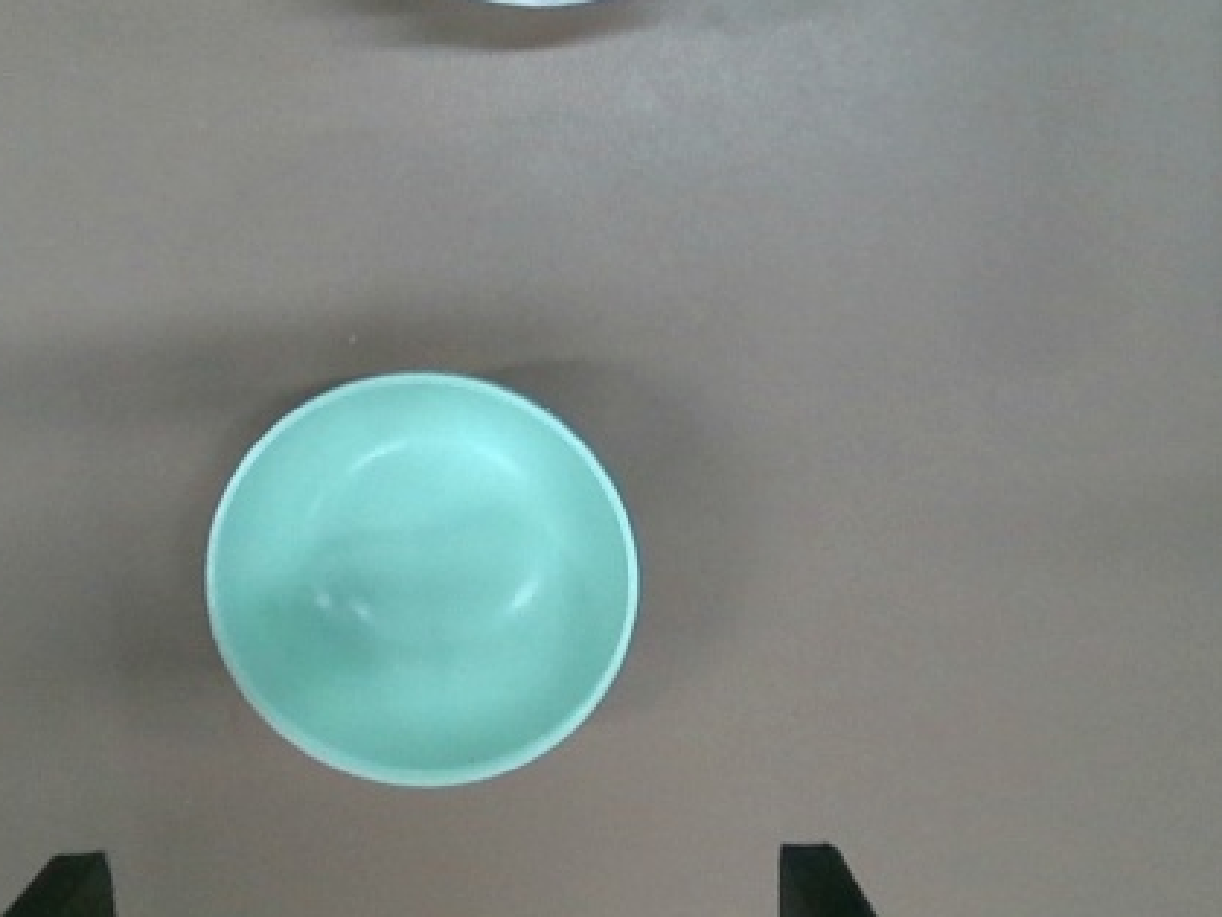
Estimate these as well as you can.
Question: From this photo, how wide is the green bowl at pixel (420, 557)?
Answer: 136 mm

